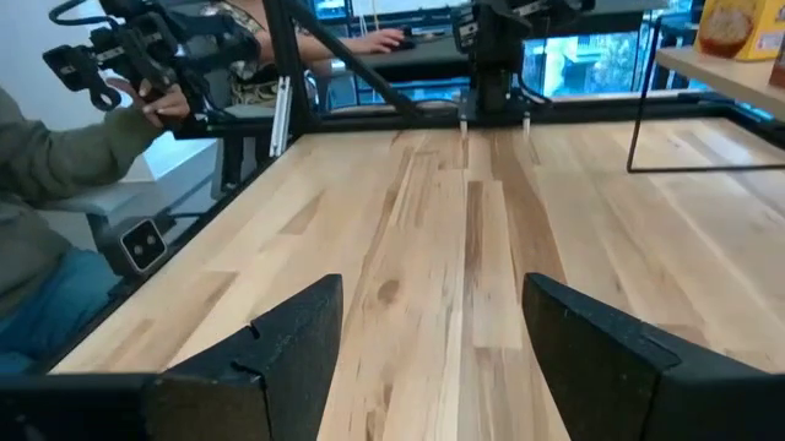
Query: Lateral shift needed to align the end effector with the yellow box near x=742, y=23 in centimeters?
Result: right: 28.5 cm
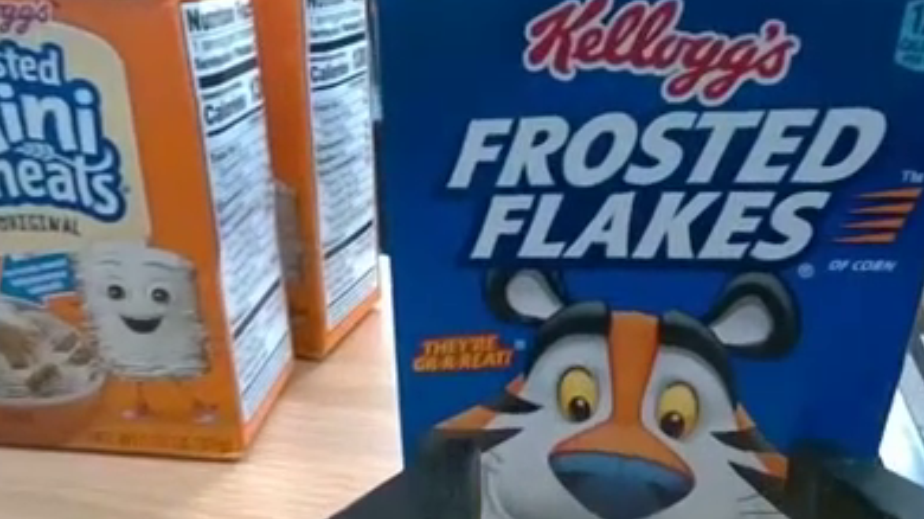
Query: Lateral shift needed to align the end effector with the blue cereal box near x=681, y=107 in centimeters?
Result: right: 0.2 cm
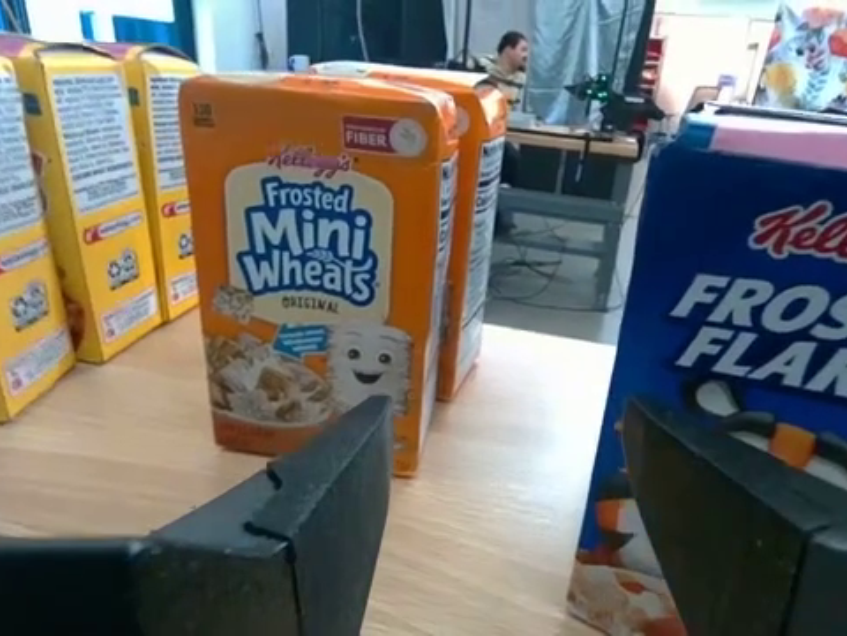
Query: Lateral shift needed to align the end effector with the blue cereal box near x=816, y=334 in centimeters?
Result: right: 5.2 cm
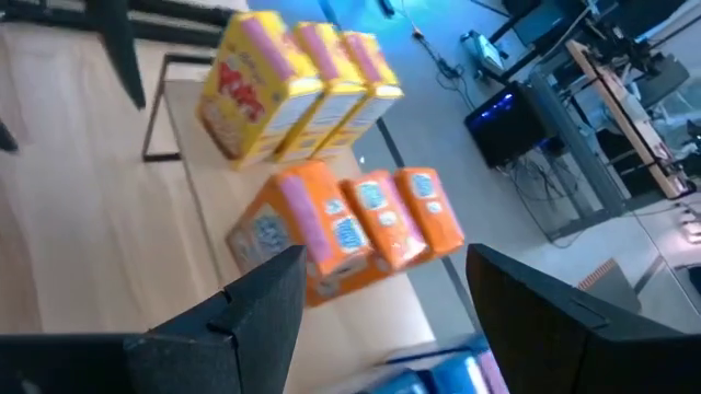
Query: Lateral shift needed to align the end effector with the orange cereal box near x=298, y=213 in centimeters?
Result: left: 4.6 cm
